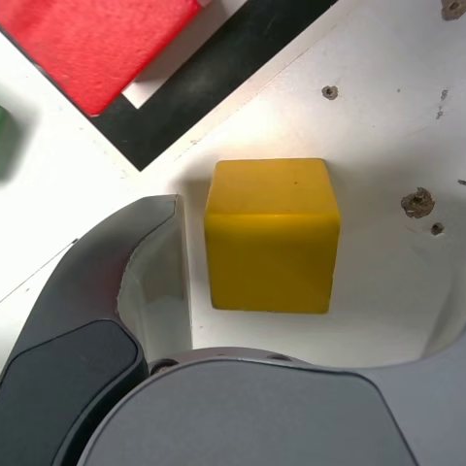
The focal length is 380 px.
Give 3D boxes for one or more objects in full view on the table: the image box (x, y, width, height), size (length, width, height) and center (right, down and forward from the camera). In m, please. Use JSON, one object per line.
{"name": "yellow cube", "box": [205, 159, 135, 155], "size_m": [0.040, 0.038, 0.041], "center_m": [0.013, -0.002, 0.140]}

